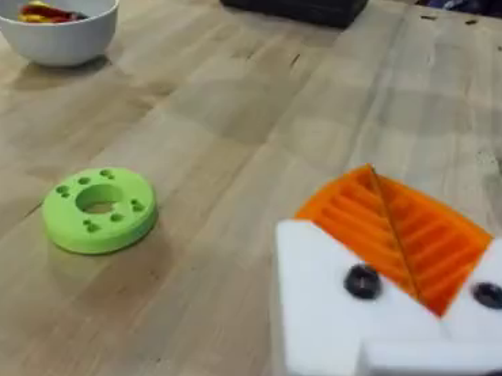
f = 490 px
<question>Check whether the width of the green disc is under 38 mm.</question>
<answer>no</answer>
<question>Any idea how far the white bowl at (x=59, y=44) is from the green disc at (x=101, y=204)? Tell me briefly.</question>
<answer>roughly 254 mm</answer>
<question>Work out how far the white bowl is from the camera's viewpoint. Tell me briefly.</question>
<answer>It's 576 mm away.</answer>
